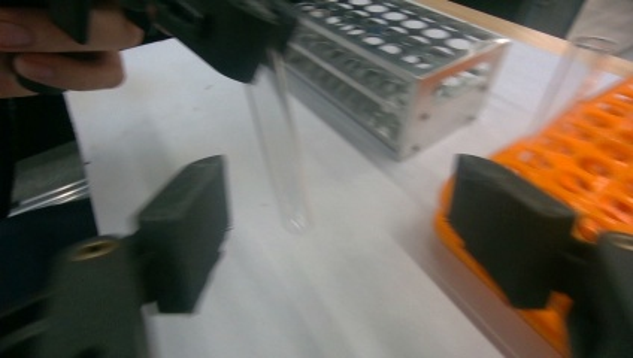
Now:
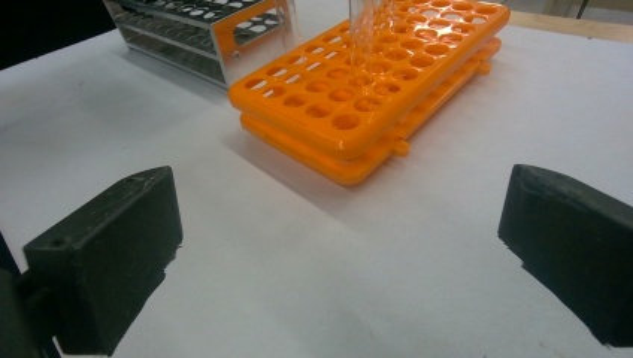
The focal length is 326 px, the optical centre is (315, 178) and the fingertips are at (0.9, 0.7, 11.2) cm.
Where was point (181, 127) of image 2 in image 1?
[334, 192]
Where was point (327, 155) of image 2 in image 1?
out of view
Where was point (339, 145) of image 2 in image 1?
out of view
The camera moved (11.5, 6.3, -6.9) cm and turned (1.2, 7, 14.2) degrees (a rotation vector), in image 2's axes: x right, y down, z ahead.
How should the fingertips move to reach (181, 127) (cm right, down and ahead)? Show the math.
Same point in image 1: (334, 192)
Lens distortion: small
With the camera's turn undone = (334, 192) rotated by (-1.2, -7, -14.2) degrees = (298, 199)
Parallax in x = 298 - 181 = 117 px
Pixels from centre = 298 - 315 = -17 px
Depth = (focal length · move right - pixels from centre · move ahead) / parallax = (326 · 11.5 - (-17) · (-6.9)) / 117 = (3749 - 117.3) / 117 = 3631.7 / 117 = 31.0 cm
Right of the camera ≈ -12.9 cm
Down from the camera ≈ -4.9 cm
Offset = (right, down, depth) - fingertips = (-12.9, -4.9, 31.0) - (0.9, 0.7, 11.2) = (-13.8, -5.6, 19.8) cm
Between the fingers? no
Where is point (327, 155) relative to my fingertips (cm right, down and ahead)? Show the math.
Same point in image 1: out of view, so can't triangulate
Estimated depth ≈ 19.8 cm
Right of the camera = (x - centre x) · depth / focal length = (327 - 315) · 19.8 / 326 = 0.7 cm
Down from the camera = (y - centre y) · depth / focal length = (155 - 178) · 19.8 / 326 = -1.4 cm
Offset = (right, down, depth) - fingertips = (0.7, -1.4, 19.8) - (0.9, 0.7, 11.2) = (-0.2, -2.1, 8.6) cm
Between the fingers? no
